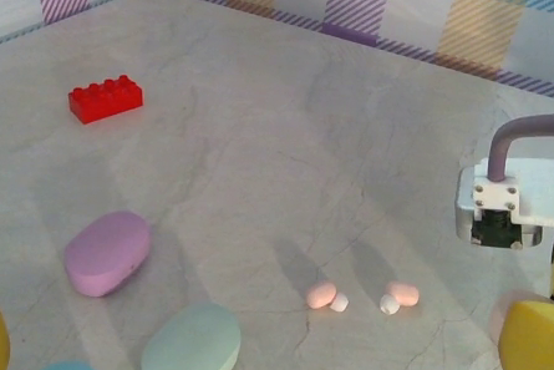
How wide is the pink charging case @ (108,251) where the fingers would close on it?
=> 5.8 cm
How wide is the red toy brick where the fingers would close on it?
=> 3.1 cm
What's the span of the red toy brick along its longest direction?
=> 6.7 cm
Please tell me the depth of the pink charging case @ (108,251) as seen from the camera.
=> 30.4 cm
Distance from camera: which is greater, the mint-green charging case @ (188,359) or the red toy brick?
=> The red toy brick
